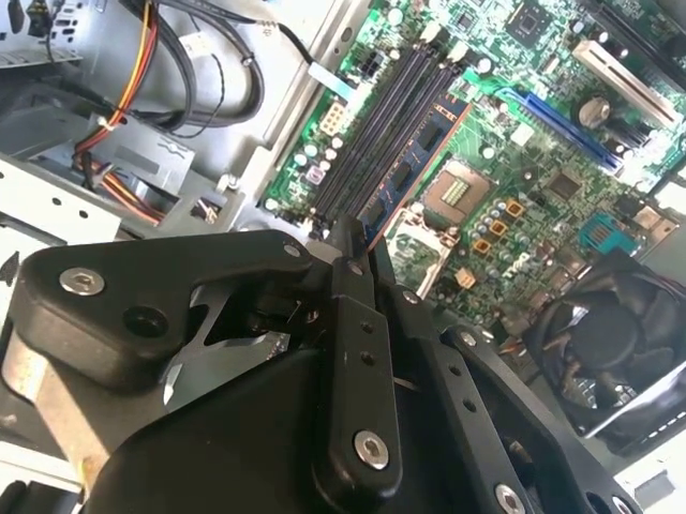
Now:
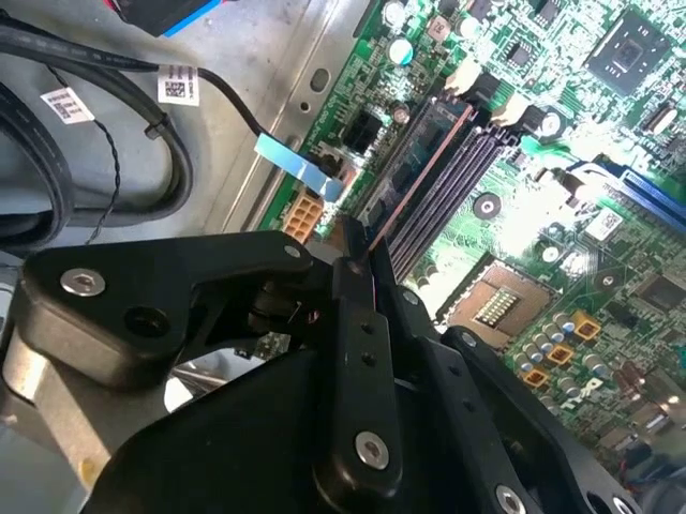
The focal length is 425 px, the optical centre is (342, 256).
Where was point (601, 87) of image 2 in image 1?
[514, 42]
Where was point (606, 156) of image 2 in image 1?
[520, 87]
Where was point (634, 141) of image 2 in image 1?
[536, 78]
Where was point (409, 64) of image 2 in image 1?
[400, 25]
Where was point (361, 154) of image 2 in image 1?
[370, 81]
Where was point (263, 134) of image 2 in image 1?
[314, 62]
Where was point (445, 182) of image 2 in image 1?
[421, 98]
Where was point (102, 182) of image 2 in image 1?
[205, 97]
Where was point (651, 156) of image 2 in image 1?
[548, 89]
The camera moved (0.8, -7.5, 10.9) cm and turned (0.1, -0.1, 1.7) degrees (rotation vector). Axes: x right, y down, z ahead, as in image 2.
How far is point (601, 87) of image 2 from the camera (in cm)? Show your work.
In image 1: (514, 42)
Lens distortion: small
Without the rotation = (514, 42) rotated by (-0.1, 0.1, -1.7) degrees = (508, 38)
Disparity in x = 508 - 601 = -93 px
Pixels from centre = 508 - 342 = 166 px
Depth = (focal length * move right - pixels from centre * move ahead) / disparity = (425 * 0.8 - 166 * 10.9) / (-93) = (340 - 1809.4) / (-93) = -1469.4 / (-93) = 15.8 cm
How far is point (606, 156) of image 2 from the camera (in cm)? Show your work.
In image 1: (520, 87)
Lens distortion: small
Without the rotation = (520, 87) rotated by (-0.1, 0.1, -1.7) degrees = (516, 83)
Disparity in x = 516 - 606 = -90 px
Pixels from centre = 516 - 342 = 174 px
Depth = (focal length * move right - pixels from centre * move ahead) / disparity = (425 * 0.8 - 174 * 10.9) / (-90) = (340 - 1896.6) / (-90) = -1556.6 / (-90) = 17.3 cm
